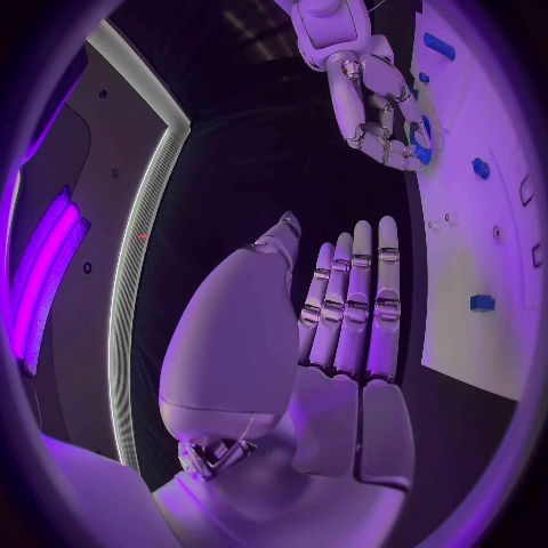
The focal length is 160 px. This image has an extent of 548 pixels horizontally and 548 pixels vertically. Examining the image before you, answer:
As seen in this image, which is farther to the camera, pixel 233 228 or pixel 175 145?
pixel 175 145

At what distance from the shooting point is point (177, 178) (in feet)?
3.333

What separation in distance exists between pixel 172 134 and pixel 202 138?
36.0cm

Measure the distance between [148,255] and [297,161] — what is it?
1162 millimetres

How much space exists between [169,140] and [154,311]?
119.1 centimetres

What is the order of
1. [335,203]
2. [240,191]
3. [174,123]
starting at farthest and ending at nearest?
1. [174,123]
2. [240,191]
3. [335,203]

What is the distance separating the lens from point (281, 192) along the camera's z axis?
2.245 feet

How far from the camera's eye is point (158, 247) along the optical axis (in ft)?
3.007

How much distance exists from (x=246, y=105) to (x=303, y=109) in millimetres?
489

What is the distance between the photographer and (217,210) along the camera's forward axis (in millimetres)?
788

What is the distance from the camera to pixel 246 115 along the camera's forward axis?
903mm

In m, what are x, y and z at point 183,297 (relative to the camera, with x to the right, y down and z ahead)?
(-0.516, 0.105, 0.757)

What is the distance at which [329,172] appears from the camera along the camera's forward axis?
0.625 metres

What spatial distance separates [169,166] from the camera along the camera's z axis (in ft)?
3.428

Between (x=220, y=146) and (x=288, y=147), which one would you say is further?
(x=220, y=146)

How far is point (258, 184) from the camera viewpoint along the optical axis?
0.735m

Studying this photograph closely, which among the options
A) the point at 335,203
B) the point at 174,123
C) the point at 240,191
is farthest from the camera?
the point at 174,123

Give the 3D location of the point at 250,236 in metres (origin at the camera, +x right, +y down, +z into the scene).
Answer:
(-0.120, -0.134, 0.690)

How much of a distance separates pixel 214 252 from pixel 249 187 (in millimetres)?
324

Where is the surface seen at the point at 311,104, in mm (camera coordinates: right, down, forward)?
(216, -856, 740)

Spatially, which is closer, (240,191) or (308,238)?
(308,238)

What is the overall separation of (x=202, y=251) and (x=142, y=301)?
0.666 metres

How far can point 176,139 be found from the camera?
1055mm
